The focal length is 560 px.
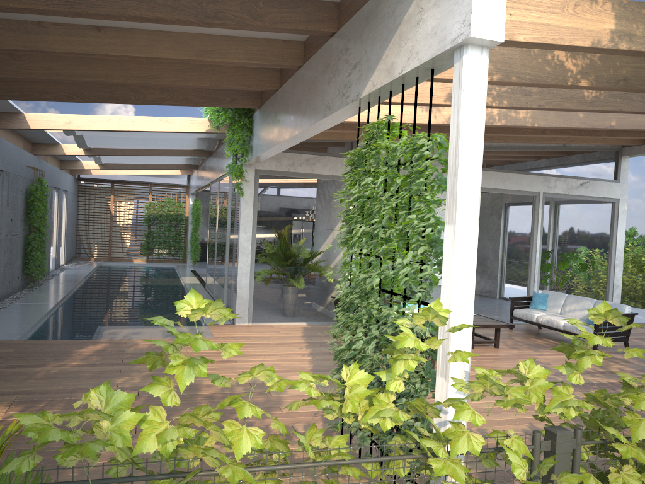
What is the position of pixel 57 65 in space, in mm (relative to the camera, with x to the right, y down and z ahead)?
(-2947, -1954, 6200)

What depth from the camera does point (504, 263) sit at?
11029 mm

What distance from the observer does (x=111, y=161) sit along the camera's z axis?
1682 centimetres

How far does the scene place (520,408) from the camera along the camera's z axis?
8.97 feet

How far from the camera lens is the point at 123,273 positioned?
58.0 feet

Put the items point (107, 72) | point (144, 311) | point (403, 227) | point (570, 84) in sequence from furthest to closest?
point (144, 311) > point (107, 72) > point (570, 84) > point (403, 227)

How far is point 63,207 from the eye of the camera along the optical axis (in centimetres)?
1827

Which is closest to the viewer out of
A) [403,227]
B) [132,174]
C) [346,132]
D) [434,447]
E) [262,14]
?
[434,447]

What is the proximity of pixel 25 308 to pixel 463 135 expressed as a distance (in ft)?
31.4

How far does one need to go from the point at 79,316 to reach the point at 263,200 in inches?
155

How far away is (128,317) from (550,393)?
7163 millimetres

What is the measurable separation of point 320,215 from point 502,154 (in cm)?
389

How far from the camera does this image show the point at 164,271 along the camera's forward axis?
63.1 feet

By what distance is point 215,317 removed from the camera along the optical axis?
6.52 ft

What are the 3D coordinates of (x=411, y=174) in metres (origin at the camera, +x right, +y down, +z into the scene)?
(0.54, -0.41, 3.37)

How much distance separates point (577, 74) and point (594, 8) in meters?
1.46

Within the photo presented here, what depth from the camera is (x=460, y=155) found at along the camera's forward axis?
2.86 m

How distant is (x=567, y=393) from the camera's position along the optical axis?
257 cm

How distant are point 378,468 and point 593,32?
12.2 ft

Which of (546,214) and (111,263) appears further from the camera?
(111,263)

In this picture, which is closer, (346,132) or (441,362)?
(441,362)

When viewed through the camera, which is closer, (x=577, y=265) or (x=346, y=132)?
(x=346, y=132)

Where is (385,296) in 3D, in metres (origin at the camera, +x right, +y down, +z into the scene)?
(0.42, 0.36, 3.72)
